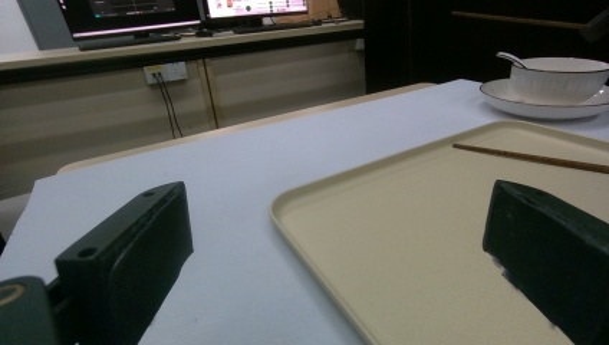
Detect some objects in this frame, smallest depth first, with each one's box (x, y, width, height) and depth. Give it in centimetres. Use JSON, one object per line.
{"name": "beige tray", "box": [271, 122, 338, 223], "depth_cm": 25.0}
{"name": "brown wooden chopstick", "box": [452, 144, 157, 30], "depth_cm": 31.8}
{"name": "white bowl", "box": [510, 58, 99, 47], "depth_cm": 43.2}
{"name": "spoon", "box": [497, 52, 30, 17], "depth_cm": 49.2}
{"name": "white plate", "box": [480, 79, 129, 40], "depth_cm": 52.4}
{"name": "white power outlet", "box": [144, 62, 44, 23], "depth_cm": 137.9}

